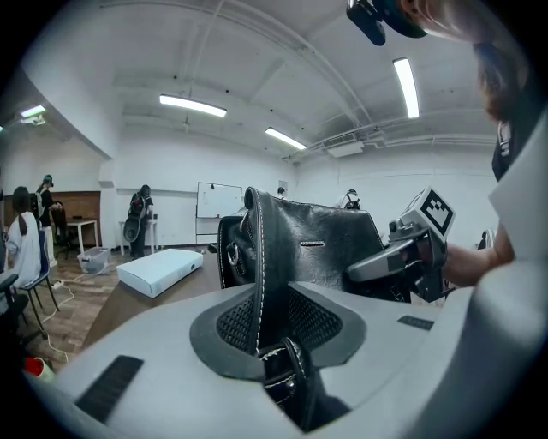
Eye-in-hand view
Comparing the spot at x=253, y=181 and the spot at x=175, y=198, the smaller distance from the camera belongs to the spot at x=175, y=198.
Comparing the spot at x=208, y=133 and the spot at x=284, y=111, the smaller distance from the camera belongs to the spot at x=284, y=111.
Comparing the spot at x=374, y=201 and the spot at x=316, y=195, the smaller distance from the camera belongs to the spot at x=374, y=201.
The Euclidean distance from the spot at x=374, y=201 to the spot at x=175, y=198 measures 509 centimeters.
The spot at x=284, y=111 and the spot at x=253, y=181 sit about 216 centimeters from each other.
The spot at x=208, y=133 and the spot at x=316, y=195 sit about 383 centimeters from each other.
